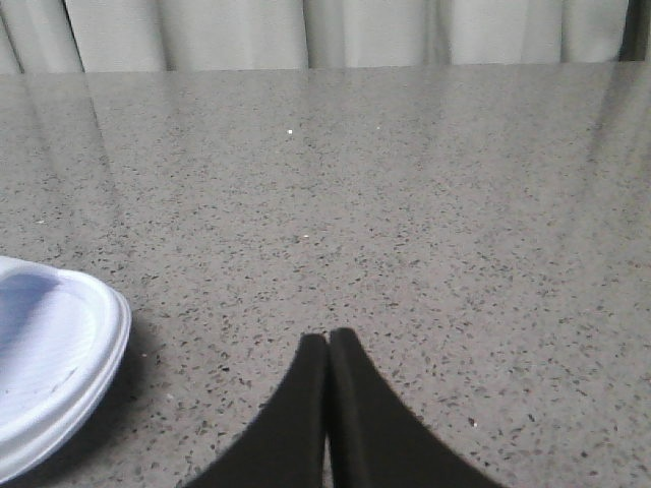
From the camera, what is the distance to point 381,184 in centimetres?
32.5

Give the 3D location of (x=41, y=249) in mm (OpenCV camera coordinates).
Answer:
(-155, 9, 270)

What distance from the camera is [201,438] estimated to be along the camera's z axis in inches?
6.60

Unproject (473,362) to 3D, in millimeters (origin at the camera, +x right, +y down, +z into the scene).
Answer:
(55, 50, 192)

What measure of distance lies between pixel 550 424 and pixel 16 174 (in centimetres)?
36.2

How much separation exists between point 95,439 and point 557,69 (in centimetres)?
55.6

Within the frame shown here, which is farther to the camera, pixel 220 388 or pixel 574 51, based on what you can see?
pixel 574 51

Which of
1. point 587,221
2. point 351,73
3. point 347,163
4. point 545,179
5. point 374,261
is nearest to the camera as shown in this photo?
point 374,261

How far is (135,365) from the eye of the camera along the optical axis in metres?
0.20

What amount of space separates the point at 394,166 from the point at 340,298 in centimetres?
14.8

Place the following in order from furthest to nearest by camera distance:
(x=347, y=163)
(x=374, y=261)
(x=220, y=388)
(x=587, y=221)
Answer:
(x=347, y=163), (x=587, y=221), (x=374, y=261), (x=220, y=388)

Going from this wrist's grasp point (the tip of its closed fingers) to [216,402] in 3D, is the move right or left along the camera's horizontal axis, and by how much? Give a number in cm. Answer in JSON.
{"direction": "left", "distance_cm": 4.2}

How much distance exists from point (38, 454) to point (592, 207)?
0.29 m

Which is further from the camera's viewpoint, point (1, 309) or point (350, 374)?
point (1, 309)

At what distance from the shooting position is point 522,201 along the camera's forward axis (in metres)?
0.30

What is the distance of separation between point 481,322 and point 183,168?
236 mm

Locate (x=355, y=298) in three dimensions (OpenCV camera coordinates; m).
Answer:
(0.012, 0.030, 0.227)

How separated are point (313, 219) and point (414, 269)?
73mm

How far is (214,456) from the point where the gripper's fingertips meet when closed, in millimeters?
71

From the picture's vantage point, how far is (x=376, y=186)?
0.32m

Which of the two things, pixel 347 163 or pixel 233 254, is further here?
pixel 347 163

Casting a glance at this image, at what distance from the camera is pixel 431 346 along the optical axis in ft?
0.66

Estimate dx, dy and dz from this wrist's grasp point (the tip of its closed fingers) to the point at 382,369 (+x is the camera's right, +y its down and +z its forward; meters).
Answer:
(0.020, 0.020, 0.074)

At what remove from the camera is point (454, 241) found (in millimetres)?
265

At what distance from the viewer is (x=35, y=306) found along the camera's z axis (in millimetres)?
207

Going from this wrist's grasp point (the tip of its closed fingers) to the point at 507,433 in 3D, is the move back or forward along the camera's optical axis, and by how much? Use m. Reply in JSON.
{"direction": "forward", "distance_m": 0.048}

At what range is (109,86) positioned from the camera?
534 mm
